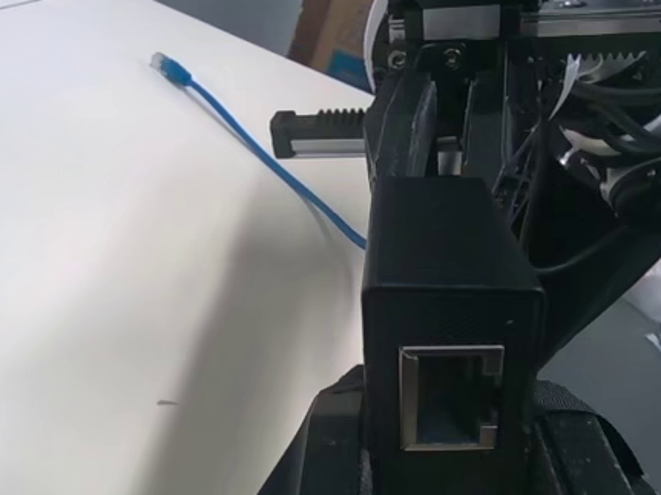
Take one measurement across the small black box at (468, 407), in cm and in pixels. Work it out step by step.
Actual size ~ 1.9 cm
Edge pixels: (367, 407), (528, 407)
Size in pixels = 528 - 367 = 161 px
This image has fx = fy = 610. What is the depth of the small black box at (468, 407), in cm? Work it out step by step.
Depth = focal length * actual size / size in pixels = 610 * 1.9 / 161 = 7.2 cm
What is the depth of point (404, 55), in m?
0.152
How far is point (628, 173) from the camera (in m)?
0.276
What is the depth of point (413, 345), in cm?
6.9
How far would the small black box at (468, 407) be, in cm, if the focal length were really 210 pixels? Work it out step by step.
Depth = focal length * actual size / size in pixels = 210 * 1.9 / 161 = 2.5 cm
